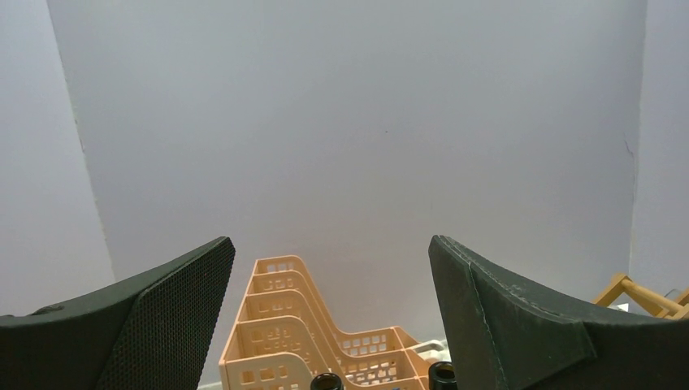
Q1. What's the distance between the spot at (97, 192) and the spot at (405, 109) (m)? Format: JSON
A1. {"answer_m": 0.608}

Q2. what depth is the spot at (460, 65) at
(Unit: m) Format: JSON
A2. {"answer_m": 0.715}

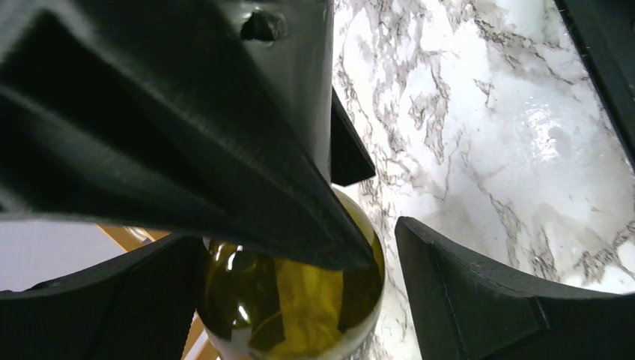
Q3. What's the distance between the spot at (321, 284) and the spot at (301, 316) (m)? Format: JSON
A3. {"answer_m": 0.012}

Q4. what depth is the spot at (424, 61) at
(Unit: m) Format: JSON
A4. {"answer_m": 0.305}

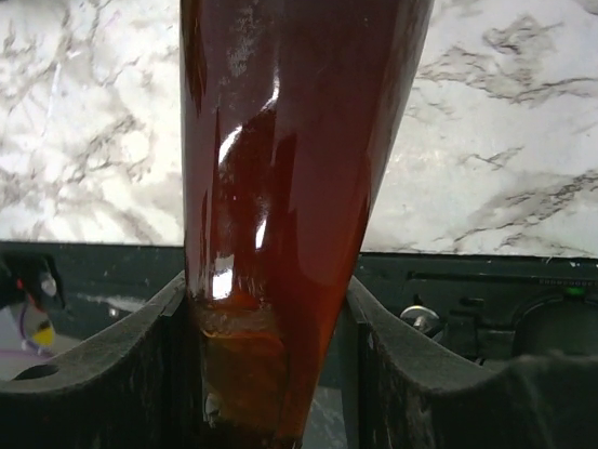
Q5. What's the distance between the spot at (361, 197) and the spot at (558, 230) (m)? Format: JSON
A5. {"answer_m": 0.206}

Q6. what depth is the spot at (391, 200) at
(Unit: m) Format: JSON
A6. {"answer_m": 0.306}

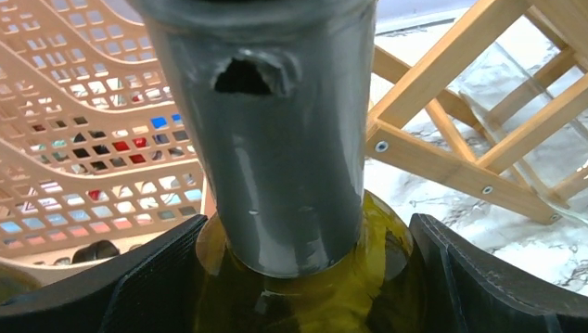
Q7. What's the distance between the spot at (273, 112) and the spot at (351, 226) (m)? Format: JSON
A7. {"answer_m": 0.043}

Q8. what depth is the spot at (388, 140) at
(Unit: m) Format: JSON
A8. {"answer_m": 0.217}

